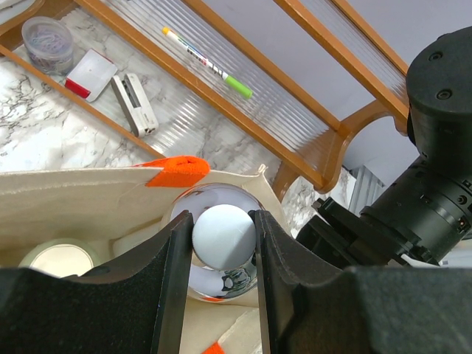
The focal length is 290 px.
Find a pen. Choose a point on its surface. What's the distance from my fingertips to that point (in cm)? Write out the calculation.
Where the fingertips would meet: pixel (224, 216), depth: about 14.9 cm
Pen: pixel (228, 79), depth: about 39.5 cm
Forward = object depth - fingertip depth = 39.5 - 14.9 = 24.6 cm
Right of the fingertips: about -0.6 cm
Down from the fingertips: about -15.8 cm
Total distance = sqrt(forward^2 + right^2 + down^2) = sqrt(24.6^2 + (-0.6)^2 + (-15.8)^2) = 29.2 cm
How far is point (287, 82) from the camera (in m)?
0.46
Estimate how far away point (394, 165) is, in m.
0.72
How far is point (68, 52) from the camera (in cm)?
40.3
